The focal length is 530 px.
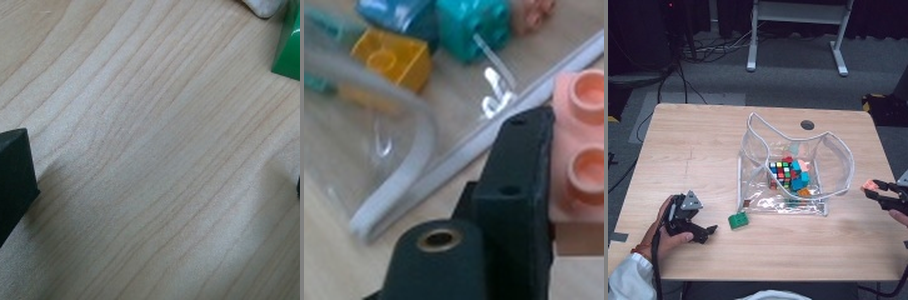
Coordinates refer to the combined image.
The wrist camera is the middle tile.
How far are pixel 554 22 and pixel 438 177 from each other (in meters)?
0.116

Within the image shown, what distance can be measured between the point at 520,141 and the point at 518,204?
0.063ft

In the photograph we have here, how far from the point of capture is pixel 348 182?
9.91 inches

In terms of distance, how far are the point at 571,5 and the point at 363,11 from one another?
0.382 feet

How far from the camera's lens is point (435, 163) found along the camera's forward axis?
0.249 metres

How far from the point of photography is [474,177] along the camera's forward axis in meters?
0.244

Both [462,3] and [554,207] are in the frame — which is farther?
[462,3]

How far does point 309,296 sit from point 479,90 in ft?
0.385

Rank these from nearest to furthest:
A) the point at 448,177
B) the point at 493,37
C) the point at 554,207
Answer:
1. the point at 554,207
2. the point at 448,177
3. the point at 493,37

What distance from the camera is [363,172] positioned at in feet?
0.831

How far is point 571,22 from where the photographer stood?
0.293 m

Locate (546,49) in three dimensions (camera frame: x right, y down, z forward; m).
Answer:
(0.050, -0.055, 0.283)

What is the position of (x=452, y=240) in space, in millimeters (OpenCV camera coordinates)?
(0, 12, 73)

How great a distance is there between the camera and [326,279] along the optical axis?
0.227m

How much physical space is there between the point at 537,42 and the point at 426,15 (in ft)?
0.205

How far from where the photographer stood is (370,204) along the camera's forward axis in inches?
9.01

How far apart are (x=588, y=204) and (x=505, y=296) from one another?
0.023 metres

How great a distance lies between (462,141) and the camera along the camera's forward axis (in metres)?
0.252

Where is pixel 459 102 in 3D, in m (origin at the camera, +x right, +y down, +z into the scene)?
(0.004, -0.023, 0.269)

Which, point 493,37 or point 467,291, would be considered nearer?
point 467,291

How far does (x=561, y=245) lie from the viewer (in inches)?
3.71

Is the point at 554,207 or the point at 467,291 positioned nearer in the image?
the point at 467,291

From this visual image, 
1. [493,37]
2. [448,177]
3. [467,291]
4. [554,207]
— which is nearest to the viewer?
[467,291]
